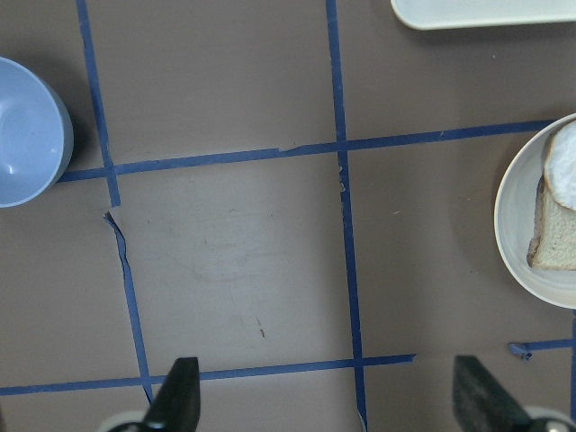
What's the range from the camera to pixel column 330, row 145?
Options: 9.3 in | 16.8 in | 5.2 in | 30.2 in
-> 16.8 in
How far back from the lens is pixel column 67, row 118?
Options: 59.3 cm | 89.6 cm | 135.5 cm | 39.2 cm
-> 39.2 cm
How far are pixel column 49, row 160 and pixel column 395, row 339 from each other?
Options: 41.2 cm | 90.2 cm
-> 41.2 cm
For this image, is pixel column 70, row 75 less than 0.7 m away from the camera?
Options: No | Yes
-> Yes
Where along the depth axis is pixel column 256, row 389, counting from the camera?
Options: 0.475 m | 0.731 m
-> 0.475 m
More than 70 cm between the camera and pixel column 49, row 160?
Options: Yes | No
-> No
